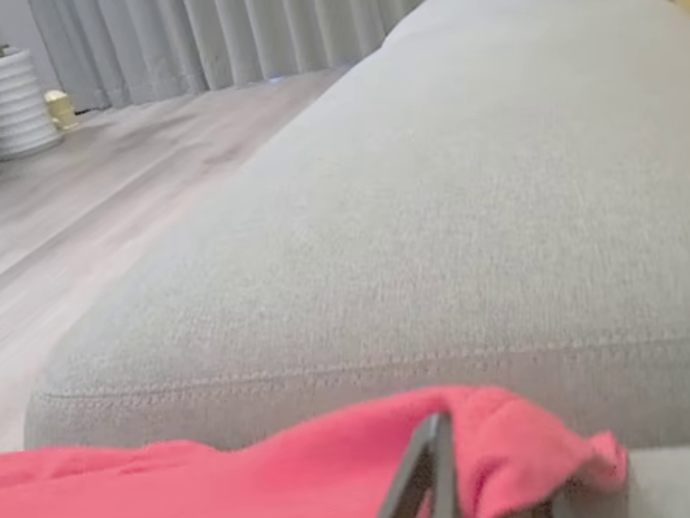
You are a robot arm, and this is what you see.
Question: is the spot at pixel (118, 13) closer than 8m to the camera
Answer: Yes.

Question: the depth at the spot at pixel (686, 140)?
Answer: Around 55.5cm.

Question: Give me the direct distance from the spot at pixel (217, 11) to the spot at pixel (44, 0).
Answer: Around 84.3cm.

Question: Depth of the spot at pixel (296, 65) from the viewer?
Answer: Around 376.2cm.

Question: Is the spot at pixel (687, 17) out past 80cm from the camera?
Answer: Yes.

